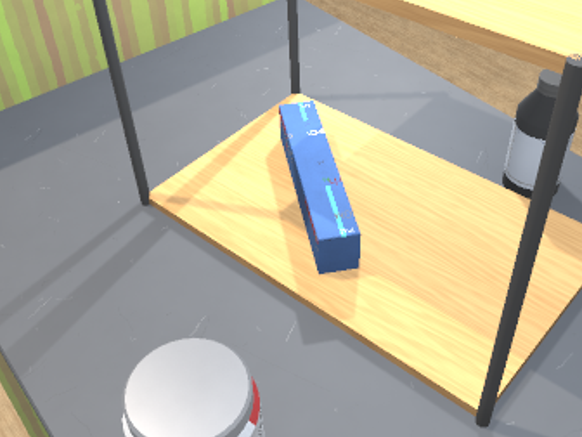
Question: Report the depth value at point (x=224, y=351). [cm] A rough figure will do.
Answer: 44

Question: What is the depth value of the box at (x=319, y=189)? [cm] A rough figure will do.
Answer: 68

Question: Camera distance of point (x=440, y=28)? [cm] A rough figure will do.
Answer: 38

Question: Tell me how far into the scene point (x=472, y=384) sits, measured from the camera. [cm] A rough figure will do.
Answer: 58

